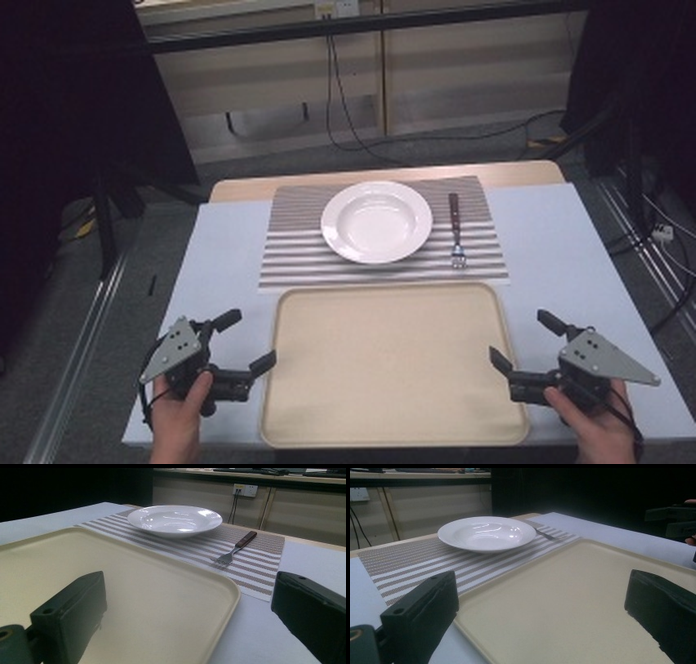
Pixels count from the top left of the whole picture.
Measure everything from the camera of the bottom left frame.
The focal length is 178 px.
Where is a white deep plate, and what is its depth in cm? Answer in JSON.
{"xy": [175, 519], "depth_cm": 46.2}
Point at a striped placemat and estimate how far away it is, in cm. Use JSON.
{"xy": [261, 557], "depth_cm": 31.7}
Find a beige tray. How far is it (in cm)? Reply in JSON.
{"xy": [122, 586], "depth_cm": 23.3}
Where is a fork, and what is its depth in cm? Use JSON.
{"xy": [235, 551], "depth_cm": 33.0}
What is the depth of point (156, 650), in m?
0.16
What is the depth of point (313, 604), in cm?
6.7
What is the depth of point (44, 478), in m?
0.74
